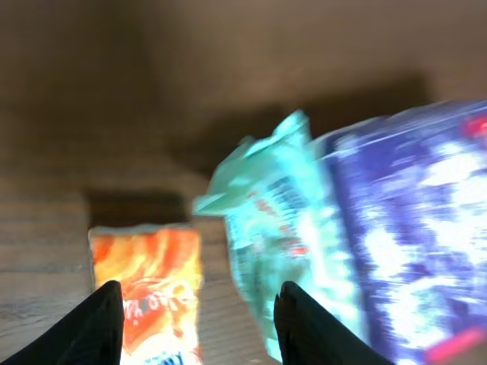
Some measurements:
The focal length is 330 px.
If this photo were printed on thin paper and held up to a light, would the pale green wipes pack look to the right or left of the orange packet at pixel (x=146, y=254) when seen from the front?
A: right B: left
A

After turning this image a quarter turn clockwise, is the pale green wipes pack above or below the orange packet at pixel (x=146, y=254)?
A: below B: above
A

